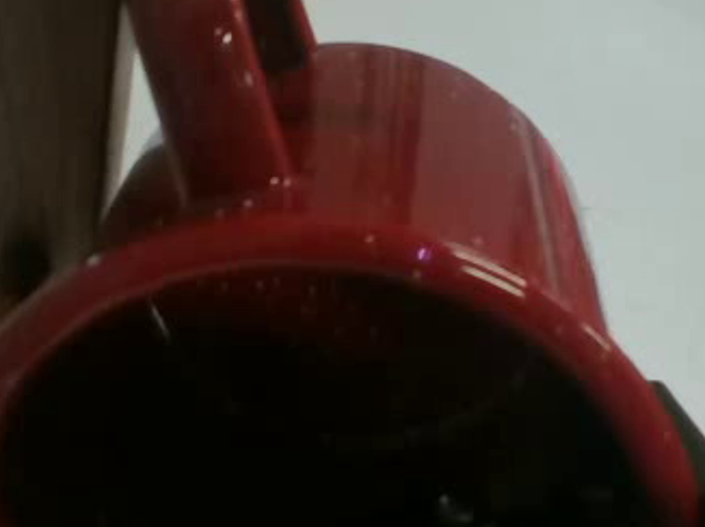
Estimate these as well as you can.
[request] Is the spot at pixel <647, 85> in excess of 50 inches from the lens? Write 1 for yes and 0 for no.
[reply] 0
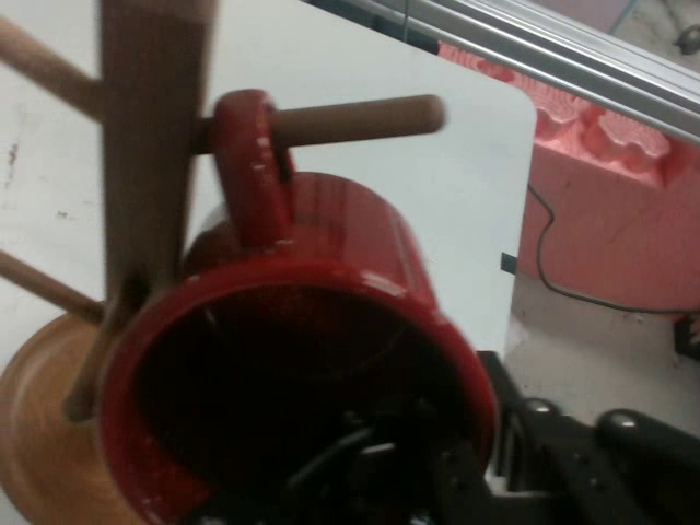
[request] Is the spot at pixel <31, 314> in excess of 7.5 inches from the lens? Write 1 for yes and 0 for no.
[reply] 1
